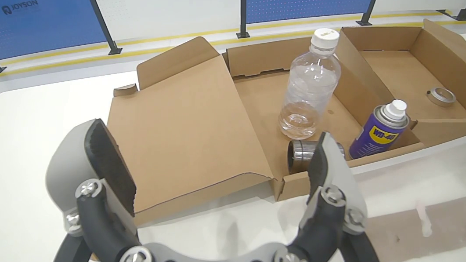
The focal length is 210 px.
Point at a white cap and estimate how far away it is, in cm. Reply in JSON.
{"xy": [325, 38], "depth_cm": 24.6}
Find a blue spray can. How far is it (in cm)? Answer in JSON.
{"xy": [388, 120], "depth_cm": 26.4}
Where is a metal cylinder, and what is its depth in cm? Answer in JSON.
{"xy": [300, 151], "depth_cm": 29.7}
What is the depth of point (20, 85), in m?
2.048
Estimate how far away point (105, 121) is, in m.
0.440
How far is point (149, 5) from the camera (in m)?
2.057
